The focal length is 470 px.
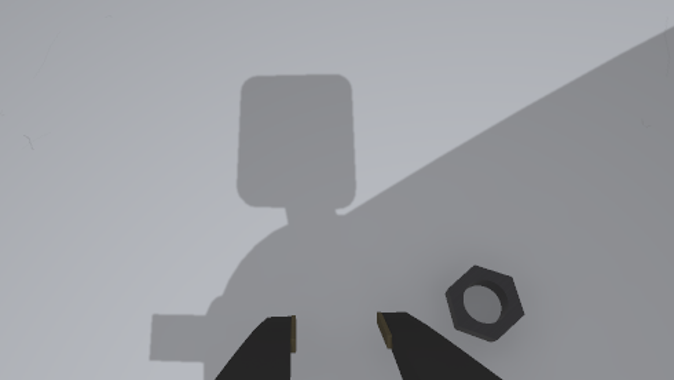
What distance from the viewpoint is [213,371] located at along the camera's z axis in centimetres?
15.5

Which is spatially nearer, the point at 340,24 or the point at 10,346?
the point at 10,346

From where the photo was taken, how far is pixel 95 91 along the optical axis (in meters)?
0.204

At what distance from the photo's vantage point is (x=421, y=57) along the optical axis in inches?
7.49

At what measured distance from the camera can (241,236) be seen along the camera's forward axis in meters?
0.171

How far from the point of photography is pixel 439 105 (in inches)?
7.14

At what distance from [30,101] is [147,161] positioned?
2.87 inches

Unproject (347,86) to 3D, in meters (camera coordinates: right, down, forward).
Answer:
(0.004, -0.042, 0.189)

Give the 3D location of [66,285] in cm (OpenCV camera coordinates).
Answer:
(-10.2, 3.6, 17.2)

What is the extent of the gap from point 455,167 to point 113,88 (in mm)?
151

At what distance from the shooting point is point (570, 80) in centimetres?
17.9

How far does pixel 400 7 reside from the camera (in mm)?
200

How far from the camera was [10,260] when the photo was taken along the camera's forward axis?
17.8 cm

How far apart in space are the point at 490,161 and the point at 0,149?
0.206 metres

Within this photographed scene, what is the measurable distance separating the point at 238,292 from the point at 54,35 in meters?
0.163
